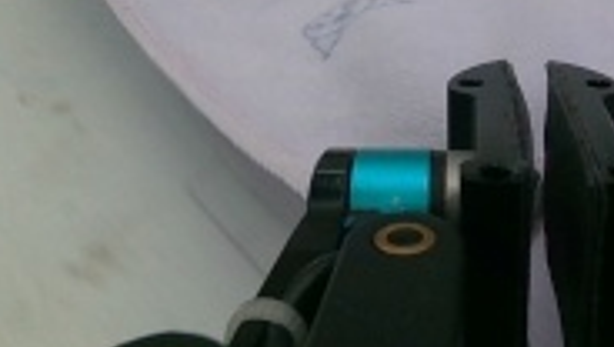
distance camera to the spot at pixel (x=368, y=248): 72 millimeters
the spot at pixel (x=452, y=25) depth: 191 millimeters
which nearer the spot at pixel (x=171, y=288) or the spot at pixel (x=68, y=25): The spot at pixel (x=171, y=288)
